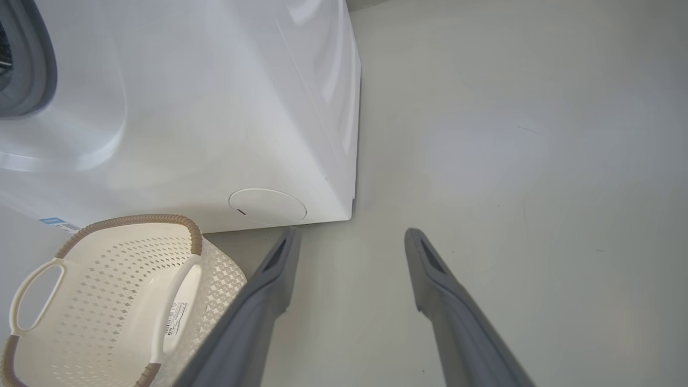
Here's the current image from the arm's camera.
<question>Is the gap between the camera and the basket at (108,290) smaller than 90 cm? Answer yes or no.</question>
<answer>Yes</answer>
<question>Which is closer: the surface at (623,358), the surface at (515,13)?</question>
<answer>The surface at (623,358)</answer>
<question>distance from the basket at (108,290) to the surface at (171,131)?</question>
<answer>37 cm</answer>
